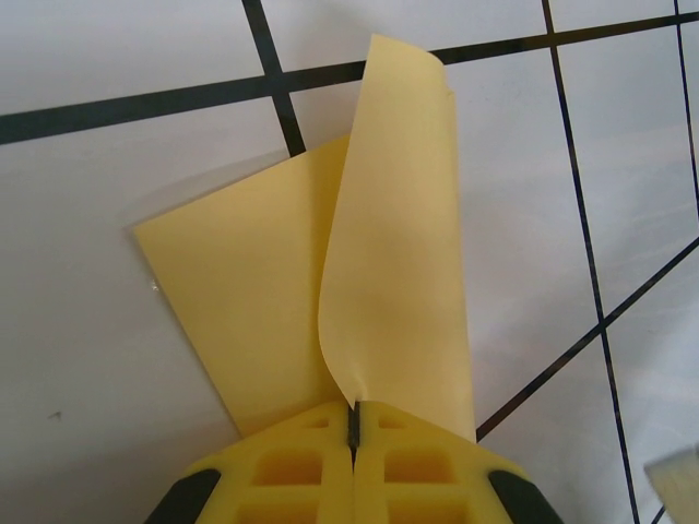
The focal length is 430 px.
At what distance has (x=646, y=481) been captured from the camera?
0.180 m

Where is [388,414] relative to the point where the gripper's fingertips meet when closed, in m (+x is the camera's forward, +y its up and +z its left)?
(-0.011, 0.005, -0.006)

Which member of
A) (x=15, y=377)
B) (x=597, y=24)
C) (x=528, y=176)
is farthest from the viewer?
(x=597, y=24)

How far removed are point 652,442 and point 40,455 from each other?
21.8 cm

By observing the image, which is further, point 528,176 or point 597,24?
point 597,24

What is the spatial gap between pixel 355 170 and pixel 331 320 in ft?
0.099

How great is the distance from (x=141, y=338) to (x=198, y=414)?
1.7cm

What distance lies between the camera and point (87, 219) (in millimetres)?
68

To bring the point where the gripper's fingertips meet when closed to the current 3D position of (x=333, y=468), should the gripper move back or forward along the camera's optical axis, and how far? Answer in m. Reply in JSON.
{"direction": "back", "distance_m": 0.029}

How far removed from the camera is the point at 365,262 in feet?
0.287

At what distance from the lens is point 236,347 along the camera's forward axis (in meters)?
0.082

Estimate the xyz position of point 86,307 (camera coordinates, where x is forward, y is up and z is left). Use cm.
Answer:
(6.8, -0.7, 4.2)

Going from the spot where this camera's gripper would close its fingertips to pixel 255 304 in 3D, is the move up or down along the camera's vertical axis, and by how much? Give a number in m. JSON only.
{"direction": "up", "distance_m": 0.027}

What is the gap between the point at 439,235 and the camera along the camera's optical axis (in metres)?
0.092

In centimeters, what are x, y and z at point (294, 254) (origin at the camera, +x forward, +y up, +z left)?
(8.8, 0.2, 1.1)

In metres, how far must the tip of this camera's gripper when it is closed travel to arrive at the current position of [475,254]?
0.056

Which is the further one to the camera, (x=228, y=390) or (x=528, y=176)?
(x=528, y=176)

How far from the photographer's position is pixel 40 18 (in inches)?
2.53

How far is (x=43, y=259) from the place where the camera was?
0.214 feet

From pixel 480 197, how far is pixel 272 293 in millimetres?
66

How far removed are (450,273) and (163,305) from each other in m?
0.058

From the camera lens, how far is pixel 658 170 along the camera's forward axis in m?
0.179

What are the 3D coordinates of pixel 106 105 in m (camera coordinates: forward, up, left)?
(0.069, 0.026, 0.039)

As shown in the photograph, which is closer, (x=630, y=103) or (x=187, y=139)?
(x=187, y=139)

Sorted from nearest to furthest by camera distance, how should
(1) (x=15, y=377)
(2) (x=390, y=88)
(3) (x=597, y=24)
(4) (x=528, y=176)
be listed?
(1) (x=15, y=377)
(2) (x=390, y=88)
(4) (x=528, y=176)
(3) (x=597, y=24)

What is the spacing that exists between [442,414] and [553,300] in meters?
0.066

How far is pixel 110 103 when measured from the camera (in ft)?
0.228
